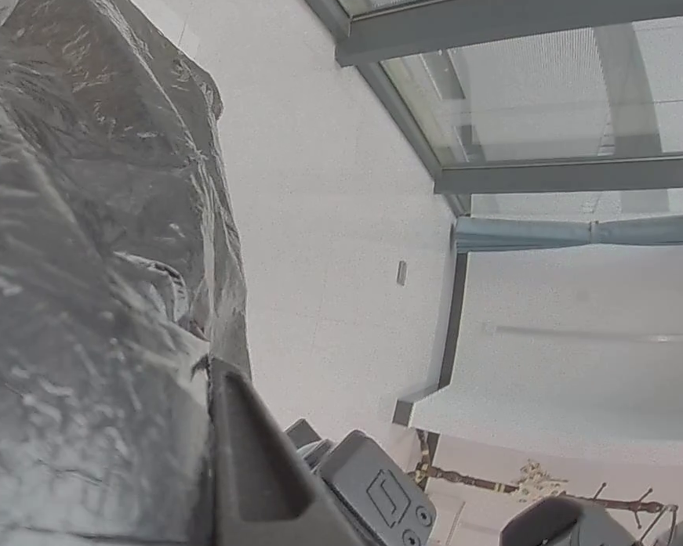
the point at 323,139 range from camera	118 centimeters
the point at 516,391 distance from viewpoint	329 centimeters
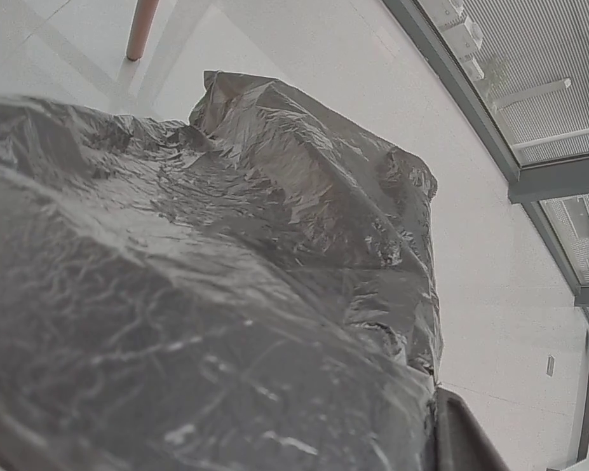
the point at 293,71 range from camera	62 centimeters
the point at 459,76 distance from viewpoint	87 centimeters
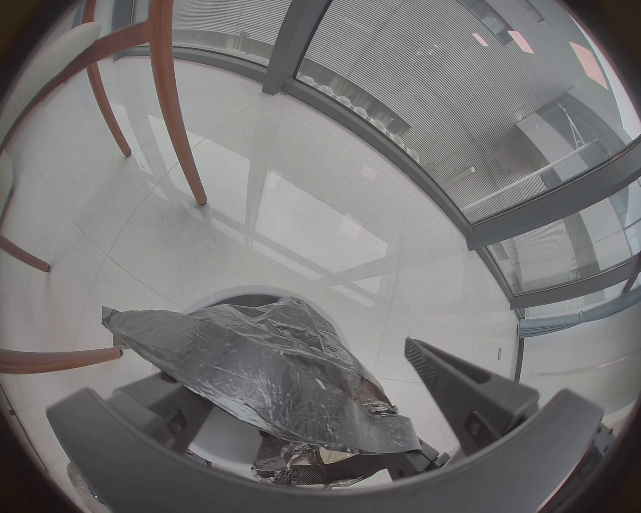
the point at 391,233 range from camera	57 centimeters
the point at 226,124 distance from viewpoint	42 centimeters
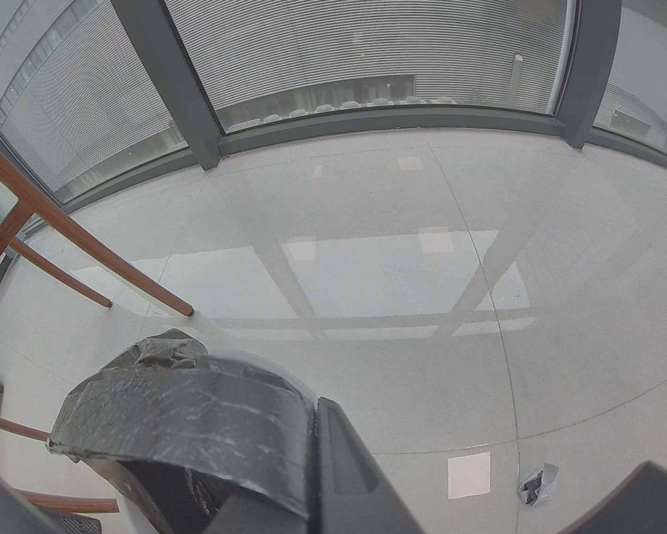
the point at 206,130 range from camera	70 centimeters
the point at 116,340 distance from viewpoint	43 centimeters
